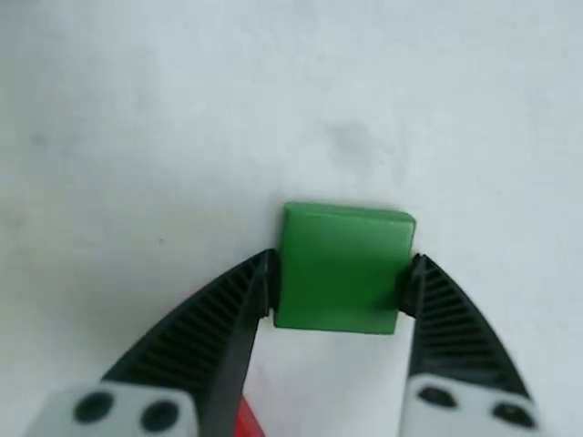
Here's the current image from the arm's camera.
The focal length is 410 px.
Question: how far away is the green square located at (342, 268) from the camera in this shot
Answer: Approximately 4.3 in.

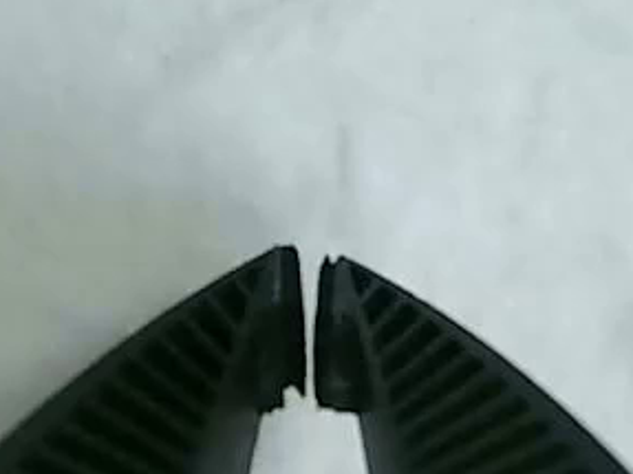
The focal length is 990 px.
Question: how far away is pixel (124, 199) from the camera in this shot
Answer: Approximately 5.2 in.

